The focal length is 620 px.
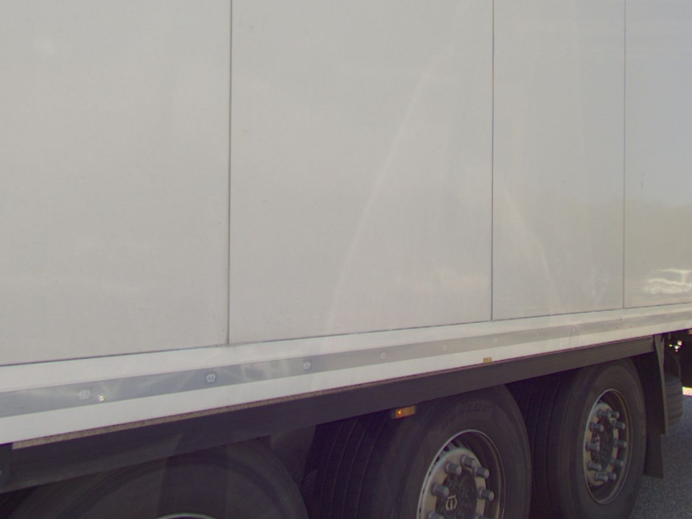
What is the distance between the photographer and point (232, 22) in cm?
136

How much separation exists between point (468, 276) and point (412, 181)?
0.48 meters

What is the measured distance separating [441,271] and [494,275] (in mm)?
460

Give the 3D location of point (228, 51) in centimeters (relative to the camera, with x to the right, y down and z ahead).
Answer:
(-25, -43, 132)

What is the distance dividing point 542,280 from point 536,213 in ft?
0.90

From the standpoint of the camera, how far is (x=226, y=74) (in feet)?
4.29

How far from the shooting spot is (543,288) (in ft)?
8.95

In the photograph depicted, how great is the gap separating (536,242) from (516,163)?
0.36 meters

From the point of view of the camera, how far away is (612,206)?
10.3 feet

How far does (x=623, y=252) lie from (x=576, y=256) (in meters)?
0.48

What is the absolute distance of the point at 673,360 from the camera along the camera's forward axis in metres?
6.07

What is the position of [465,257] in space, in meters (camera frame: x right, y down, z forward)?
(0.45, -0.01, 2.35)

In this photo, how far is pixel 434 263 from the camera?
189cm

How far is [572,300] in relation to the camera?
2.86 metres

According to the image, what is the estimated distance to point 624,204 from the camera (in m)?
3.23

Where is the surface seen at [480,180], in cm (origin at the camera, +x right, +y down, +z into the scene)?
(48, -27, 225)

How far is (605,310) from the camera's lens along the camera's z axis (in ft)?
10.1
